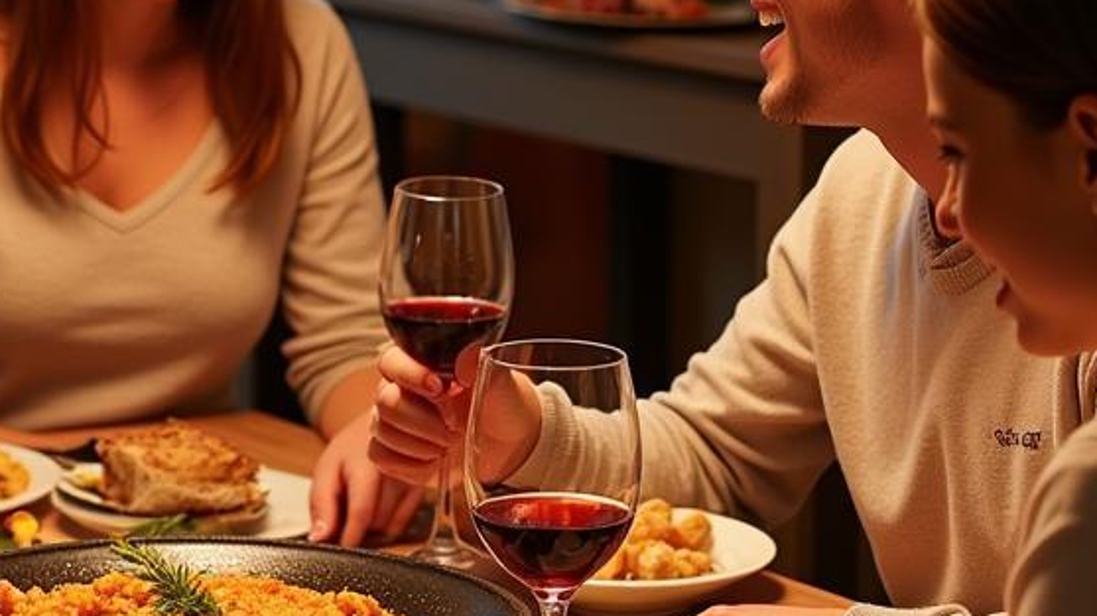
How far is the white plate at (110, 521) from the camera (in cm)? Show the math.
Edge pixels: (51, 500), (309, 503)
True size ~ 20.6 cm
Apparent size = sqrt((309 - 51)**2 + (503 - 500)**2) = 258 px
Focal length ~ 2820 px
Depth = focal length * true size / apparent size = 2820 * 20.6 / 258 = 225.2 cm
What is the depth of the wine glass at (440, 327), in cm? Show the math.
Edge pixels: (445, 176), (445, 565)
True size ~ 27.8 cm
Apparent size = 565 - 176 = 389 px
Depth = focal length * true size / apparent size = 2820 * 27.8 / 389 = 201.5 cm
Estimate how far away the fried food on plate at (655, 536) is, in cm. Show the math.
Edge pixels: (598, 573), (712, 572)
True size ~ 8.5 cm
Apparent size = sqrt((712 - 598)**2 + (573 - 572)**2) = 114 px
Depth = focal length * true size / apparent size = 2820 * 8.5 / 114 = 210.3 cm
